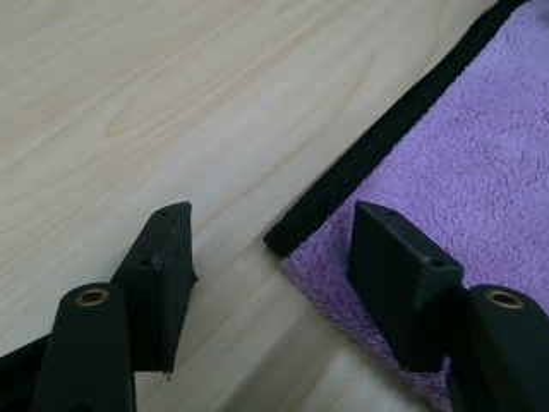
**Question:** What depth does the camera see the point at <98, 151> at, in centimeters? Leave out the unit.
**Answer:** 12.7

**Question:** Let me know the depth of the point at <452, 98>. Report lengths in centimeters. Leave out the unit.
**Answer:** 14.4

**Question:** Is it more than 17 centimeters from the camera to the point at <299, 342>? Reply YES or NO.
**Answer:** NO

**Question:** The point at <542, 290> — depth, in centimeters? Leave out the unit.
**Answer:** 9.9

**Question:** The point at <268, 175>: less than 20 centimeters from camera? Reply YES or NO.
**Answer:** YES

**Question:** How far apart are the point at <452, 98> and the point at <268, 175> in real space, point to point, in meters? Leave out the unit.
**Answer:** 0.075

